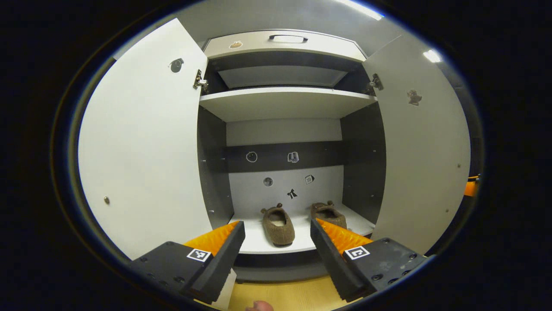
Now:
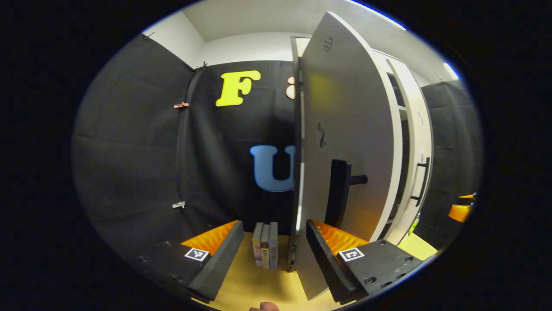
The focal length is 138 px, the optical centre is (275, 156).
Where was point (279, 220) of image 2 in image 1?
hidden
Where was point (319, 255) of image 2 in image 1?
on the gripper
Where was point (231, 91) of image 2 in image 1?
hidden
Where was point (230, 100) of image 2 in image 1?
hidden
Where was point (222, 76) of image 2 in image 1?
hidden
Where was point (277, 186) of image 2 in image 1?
hidden
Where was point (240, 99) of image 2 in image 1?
hidden
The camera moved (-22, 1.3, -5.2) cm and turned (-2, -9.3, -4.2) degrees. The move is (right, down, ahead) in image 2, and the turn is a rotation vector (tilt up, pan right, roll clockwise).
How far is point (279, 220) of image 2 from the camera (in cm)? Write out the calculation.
Match in image 1: hidden, so can't triangulate
Depth ≈ 84.7 cm
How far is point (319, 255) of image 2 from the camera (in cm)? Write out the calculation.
Match in image 1: it moves with the camera, so can't triangulate
Depth ≈ 7.9 cm
